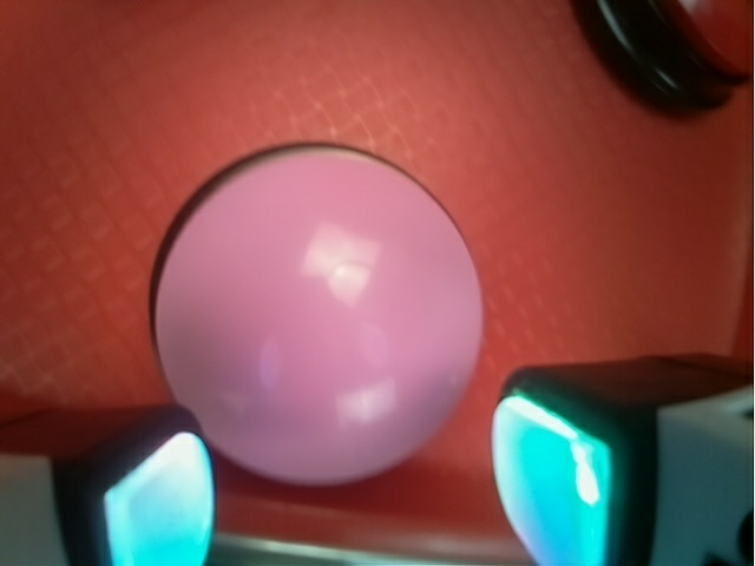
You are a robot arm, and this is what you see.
The pink button at <319, 301> is roughly 70 millimetres across.
The distance from the camera to the pink button at <319, 301> is 79 millimetres.
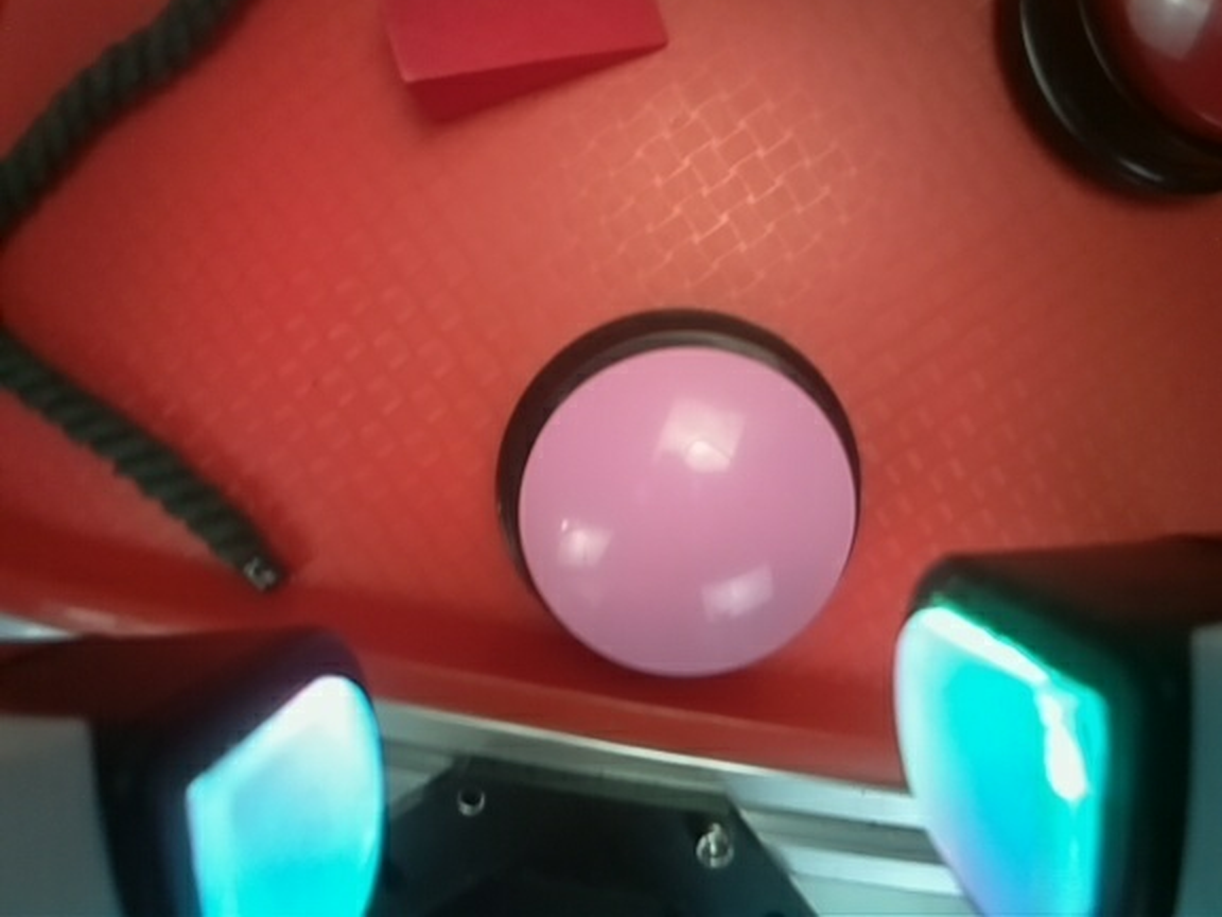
The distance from the camera to the pink button at <690, 482> is 142 millimetres.
